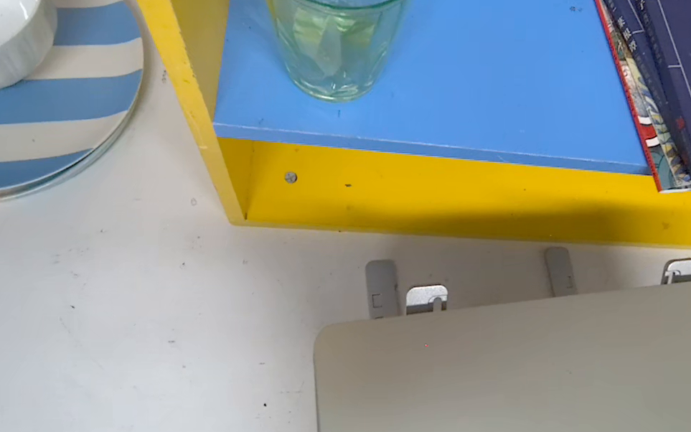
[INFO] depth reading for the spot at pixel (417, 135) (metres): 0.271
[INFO] depth of the spot at pixel (669, 321) (metres): 0.237
[INFO] farthest of the spot at pixel (641, 253) and the spot at pixel (580, 400): spot at pixel (641, 253)
[INFO] direct distance the spot at pixel (3, 108)–the spot at pixel (580, 400) (metres): 0.436
[INFO] lens-to-spot at pixel (299, 321) distance (metres): 0.376
[INFO] the spot at pixel (421, 198) depth estimate (metres): 0.406
[INFO] lens-to-spot at pixel (3, 108) distance (metres): 0.407
